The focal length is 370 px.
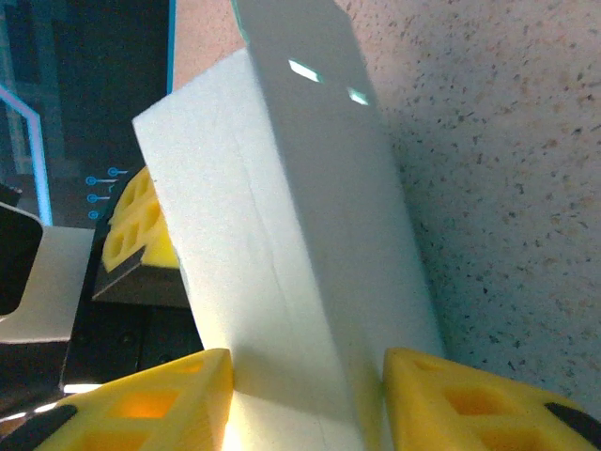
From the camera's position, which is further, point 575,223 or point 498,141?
point 498,141

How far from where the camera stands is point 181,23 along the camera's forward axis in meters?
0.547

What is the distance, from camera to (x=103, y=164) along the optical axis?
2.303ft

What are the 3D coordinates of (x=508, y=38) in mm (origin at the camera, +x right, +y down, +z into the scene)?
(82, -76, 144)

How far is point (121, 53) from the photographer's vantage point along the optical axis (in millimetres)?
634

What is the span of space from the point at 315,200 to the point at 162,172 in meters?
0.039

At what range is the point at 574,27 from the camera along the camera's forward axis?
0.125 metres

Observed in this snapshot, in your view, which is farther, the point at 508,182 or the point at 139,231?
the point at 508,182

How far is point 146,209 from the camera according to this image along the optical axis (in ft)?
0.388

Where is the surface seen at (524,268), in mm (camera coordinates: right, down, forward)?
(88, 15, 145)

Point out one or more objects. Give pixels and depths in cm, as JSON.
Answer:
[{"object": "paper box", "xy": [283, 216], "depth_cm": 8.0}]

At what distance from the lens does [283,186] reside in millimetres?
79

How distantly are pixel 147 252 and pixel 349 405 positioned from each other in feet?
0.229

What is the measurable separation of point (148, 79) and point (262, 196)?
707 mm

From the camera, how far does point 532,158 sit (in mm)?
139

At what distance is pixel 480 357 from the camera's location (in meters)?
0.164

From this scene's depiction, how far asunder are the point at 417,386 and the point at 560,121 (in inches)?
4.58
